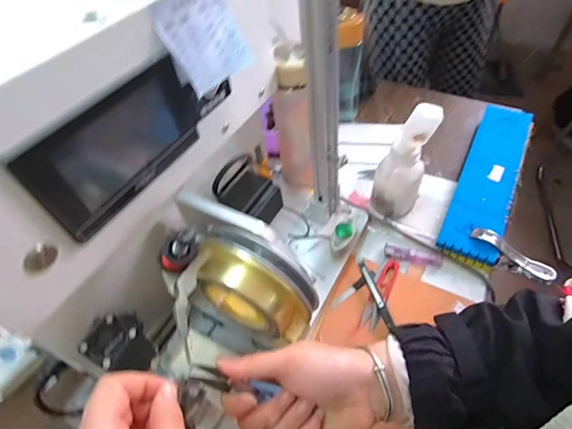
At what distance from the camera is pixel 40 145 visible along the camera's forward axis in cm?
24.5

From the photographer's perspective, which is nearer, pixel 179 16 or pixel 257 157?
pixel 179 16

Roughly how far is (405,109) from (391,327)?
467mm

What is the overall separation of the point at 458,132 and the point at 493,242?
0.856ft

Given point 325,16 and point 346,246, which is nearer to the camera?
point 325,16

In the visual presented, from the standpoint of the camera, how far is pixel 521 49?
1.721m

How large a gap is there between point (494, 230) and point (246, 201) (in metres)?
0.344

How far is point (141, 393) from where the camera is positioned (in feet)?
0.826

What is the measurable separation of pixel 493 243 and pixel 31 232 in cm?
49.9

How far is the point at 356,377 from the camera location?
274 millimetres

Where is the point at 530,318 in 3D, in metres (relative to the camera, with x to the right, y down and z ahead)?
(0.208, 0.088, 0.290)

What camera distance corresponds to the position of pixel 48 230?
0.267 m

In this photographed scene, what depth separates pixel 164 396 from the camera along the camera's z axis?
253mm

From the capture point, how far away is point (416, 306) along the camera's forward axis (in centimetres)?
44.7

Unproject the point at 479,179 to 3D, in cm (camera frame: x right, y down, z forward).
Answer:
(30.8, -5.5, 55.0)

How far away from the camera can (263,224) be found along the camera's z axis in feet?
0.991

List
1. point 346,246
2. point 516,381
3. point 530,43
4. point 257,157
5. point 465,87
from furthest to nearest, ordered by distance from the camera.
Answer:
point 530,43 → point 465,87 → point 257,157 → point 346,246 → point 516,381

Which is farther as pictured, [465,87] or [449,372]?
[465,87]

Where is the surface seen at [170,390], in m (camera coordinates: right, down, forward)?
(-0.078, 0.120, 0.258)

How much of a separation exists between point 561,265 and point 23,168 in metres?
1.412

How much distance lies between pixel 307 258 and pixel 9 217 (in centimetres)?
32.4

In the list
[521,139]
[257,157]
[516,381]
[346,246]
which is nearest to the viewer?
[516,381]

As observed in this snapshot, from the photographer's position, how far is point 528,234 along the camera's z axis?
1156 mm
